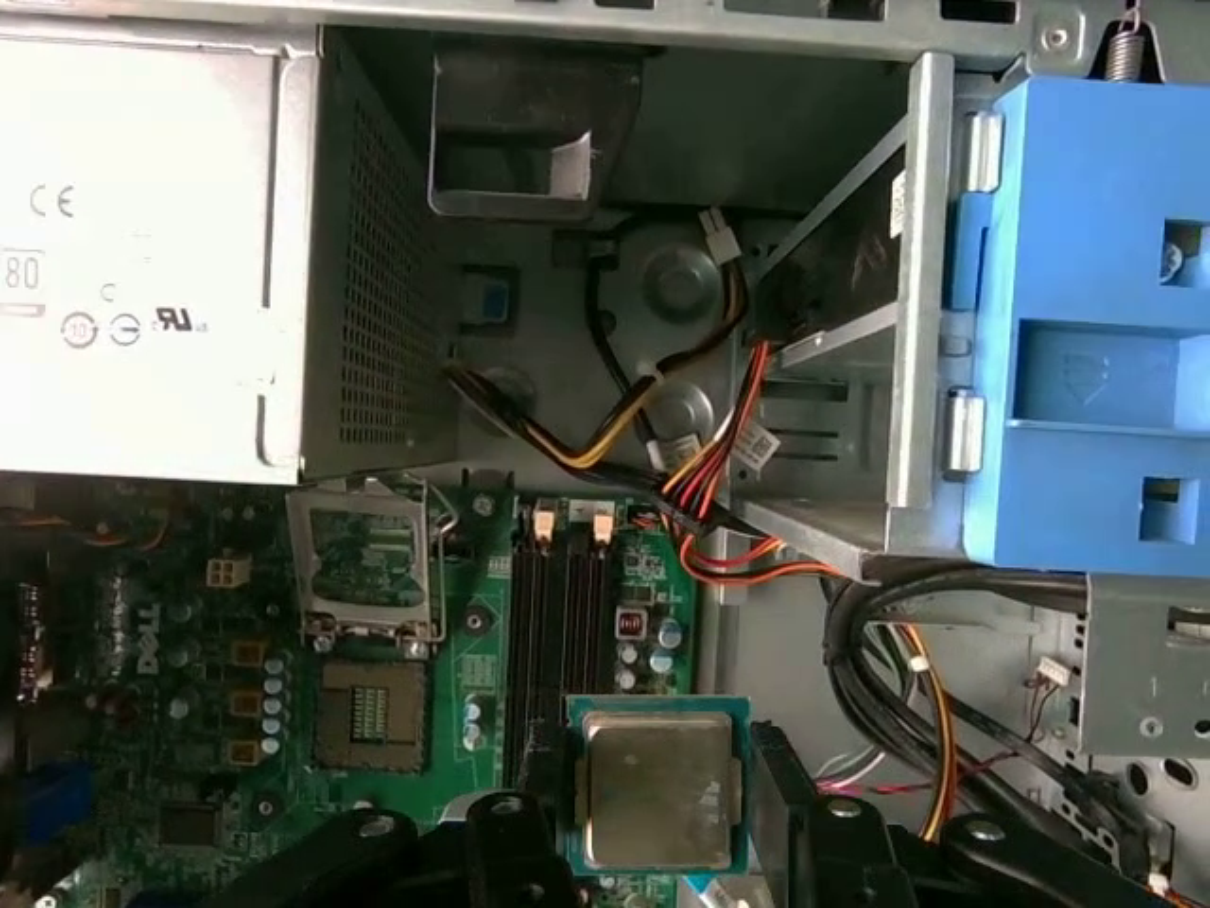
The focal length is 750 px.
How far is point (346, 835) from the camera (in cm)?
9.8
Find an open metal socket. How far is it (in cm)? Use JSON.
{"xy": [373, 710], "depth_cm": 27.6}
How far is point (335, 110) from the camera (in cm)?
14.0
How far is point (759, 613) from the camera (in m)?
0.296
